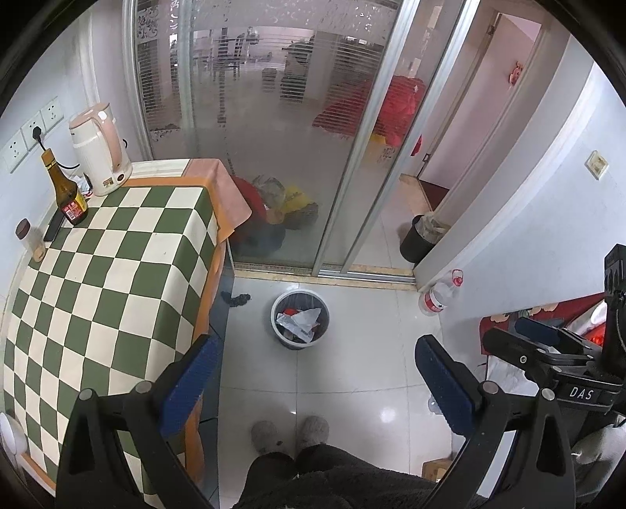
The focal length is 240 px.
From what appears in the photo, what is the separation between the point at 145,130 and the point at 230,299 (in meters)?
0.848

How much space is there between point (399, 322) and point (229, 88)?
1389 millimetres

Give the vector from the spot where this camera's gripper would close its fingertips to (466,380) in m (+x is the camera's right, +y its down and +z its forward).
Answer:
(0.061, 0.011, -0.059)

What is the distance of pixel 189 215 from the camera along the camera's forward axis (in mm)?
479

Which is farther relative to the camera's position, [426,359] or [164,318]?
[164,318]

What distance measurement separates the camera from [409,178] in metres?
2.210

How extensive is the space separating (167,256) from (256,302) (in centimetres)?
83.0

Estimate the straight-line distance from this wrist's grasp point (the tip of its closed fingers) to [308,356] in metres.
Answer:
1.072

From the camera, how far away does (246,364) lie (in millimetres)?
1023

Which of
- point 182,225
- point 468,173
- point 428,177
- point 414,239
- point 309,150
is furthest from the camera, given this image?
point 428,177

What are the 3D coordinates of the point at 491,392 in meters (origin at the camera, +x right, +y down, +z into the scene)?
(0.067, 0.048, 0.061)

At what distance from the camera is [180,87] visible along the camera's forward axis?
47.4 centimetres

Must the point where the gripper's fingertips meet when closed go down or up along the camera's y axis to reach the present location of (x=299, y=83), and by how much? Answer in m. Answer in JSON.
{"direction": "up", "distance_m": 0.527}

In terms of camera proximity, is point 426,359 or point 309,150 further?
point 309,150

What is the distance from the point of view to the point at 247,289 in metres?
1.243

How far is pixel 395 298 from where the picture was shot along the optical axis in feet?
4.626

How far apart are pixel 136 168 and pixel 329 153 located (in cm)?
62.5

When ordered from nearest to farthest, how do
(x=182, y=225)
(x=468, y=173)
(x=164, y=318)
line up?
(x=164, y=318), (x=182, y=225), (x=468, y=173)

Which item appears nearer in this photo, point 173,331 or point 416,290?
point 173,331

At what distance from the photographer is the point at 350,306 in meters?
1.318

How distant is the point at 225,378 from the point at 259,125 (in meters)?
1.038

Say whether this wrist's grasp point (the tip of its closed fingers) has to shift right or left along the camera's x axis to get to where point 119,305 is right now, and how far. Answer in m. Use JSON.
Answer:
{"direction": "left", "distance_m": 0.368}

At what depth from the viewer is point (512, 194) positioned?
69.9 centimetres

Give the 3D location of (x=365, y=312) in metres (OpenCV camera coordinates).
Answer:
(0.297, 0.272, 1.317)

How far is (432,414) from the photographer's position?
1032 millimetres

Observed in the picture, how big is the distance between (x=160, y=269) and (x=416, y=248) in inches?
56.43

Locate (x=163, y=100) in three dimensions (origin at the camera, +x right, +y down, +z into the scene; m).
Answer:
(-0.462, -0.505, 0.495)
